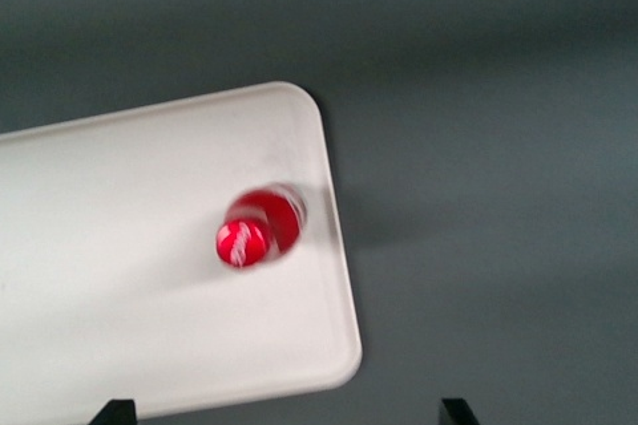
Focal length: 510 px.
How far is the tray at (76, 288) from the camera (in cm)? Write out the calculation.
Actual size ≈ 26.8 cm
Opposite edges: (97, 117), (154, 415)
Size in pixels = √((154 − 97)² + (415 − 117)²) = 303 px
Distance from the camera = focal length × actual size ÷ size in pixels = 510 × 26.8 ÷ 303 = 45.1 cm
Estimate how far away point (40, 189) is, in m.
0.438
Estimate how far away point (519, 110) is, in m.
0.427
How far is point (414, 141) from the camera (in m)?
0.431
